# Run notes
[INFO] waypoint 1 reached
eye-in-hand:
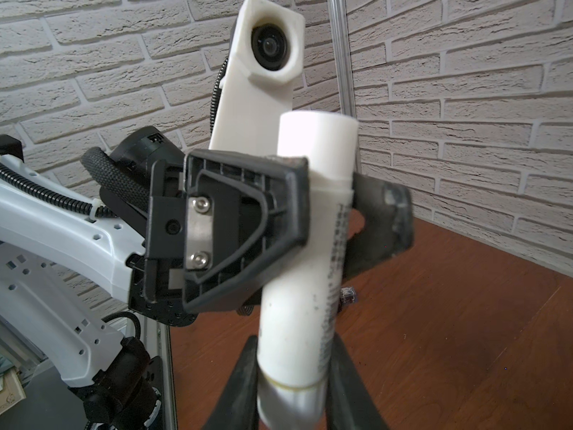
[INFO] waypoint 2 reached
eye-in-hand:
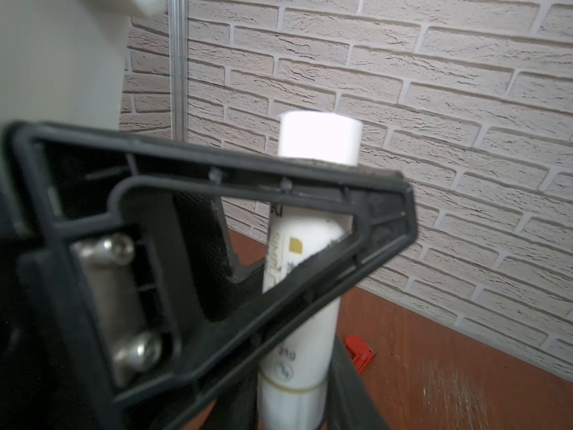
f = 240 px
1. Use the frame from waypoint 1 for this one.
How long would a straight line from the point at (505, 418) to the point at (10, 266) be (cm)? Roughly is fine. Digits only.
62
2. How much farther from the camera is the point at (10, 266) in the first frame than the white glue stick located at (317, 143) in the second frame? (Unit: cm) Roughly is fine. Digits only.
22
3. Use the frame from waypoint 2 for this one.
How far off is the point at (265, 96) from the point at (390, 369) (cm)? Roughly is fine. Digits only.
66
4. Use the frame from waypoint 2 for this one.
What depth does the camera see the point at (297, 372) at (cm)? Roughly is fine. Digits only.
7
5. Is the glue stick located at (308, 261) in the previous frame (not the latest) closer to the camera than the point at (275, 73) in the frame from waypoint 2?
Yes.
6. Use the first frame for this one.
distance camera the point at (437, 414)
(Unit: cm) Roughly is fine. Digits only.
33
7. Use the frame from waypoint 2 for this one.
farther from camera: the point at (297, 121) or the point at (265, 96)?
point at (265, 96)
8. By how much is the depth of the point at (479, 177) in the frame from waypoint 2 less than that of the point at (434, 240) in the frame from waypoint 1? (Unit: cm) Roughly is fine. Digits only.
10
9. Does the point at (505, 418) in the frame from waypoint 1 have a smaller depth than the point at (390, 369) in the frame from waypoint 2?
Yes.
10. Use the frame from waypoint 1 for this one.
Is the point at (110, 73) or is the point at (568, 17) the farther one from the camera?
point at (110, 73)
